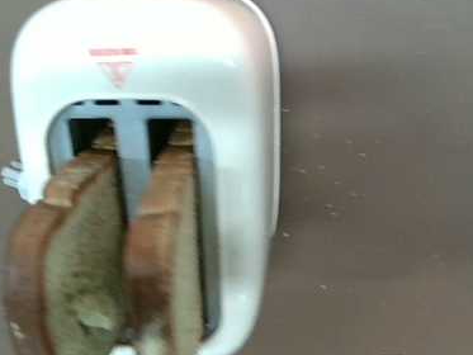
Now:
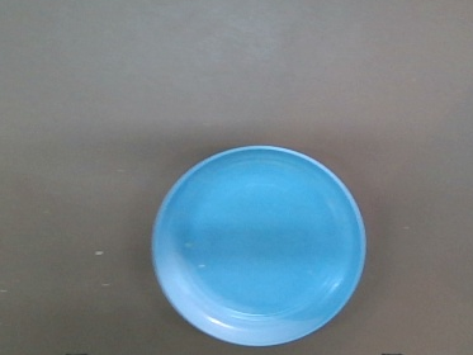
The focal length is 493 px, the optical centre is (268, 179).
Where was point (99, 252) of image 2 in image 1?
out of view
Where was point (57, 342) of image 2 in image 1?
[419, 212]
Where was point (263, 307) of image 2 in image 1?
out of view
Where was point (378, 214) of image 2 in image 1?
out of view
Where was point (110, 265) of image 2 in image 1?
out of view
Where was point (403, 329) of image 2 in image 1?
out of view
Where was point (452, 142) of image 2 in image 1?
out of view
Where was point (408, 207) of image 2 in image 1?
out of view
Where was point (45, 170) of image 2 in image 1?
out of view
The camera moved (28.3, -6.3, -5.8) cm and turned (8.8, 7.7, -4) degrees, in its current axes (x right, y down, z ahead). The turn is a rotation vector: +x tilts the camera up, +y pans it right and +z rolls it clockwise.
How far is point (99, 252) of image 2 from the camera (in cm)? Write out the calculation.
Match in image 1: out of view, so can't triangulate
Depth by eye ≈ 47.8 cm
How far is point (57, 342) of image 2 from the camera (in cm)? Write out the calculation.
Match in image 1: (419, 212)
Lens distortion: small
Corrected for the turn = (419, 212) rotated by (-8.8, -7.7, 4) degrees = (346, 295)
Parallax in x = 346 − 57 = 289 px
Pixels from centre = 346 − 268 = 78 px
Depth = (focal length × move right − pixels from centre × move ahead) / parallax = (493 × 28.3 − 78 × (-5.8)) / 289 = (13951.9 − (-452.4)) / 289 = 14404.3 / 289 = 49.8 cm
